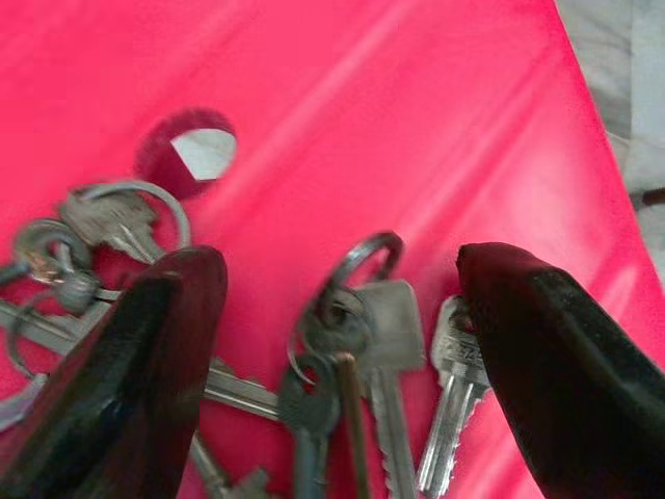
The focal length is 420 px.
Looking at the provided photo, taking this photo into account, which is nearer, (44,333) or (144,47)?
(44,333)

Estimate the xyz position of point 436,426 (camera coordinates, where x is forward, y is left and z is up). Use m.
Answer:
(0.098, -0.025, -0.042)

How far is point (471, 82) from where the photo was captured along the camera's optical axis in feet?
0.423

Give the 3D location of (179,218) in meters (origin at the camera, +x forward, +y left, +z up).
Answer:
(0.109, 0.039, 0.007)

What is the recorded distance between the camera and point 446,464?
95mm

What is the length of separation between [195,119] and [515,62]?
0.329 feet

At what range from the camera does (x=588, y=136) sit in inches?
4.95

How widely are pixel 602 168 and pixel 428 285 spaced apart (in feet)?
0.214

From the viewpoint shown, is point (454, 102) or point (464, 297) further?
point (454, 102)

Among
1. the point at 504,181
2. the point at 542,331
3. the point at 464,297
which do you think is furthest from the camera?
the point at 504,181

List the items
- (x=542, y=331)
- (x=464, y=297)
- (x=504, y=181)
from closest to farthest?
(x=542, y=331) → (x=464, y=297) → (x=504, y=181)

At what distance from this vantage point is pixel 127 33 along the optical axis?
0.423ft

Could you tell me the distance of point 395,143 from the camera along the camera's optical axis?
12.2 centimetres

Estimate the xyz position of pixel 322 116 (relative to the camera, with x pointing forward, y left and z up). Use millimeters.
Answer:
(124, 3, 38)

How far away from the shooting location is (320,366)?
9.4 cm

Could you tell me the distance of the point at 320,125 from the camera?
0.403 feet

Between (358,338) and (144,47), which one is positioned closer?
(358,338)

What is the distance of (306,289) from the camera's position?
4.26 inches

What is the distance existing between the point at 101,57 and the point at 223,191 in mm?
59

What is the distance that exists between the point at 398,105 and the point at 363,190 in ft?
0.099

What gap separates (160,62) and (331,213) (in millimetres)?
71

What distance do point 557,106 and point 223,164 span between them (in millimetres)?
102

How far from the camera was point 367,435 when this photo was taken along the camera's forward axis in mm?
94
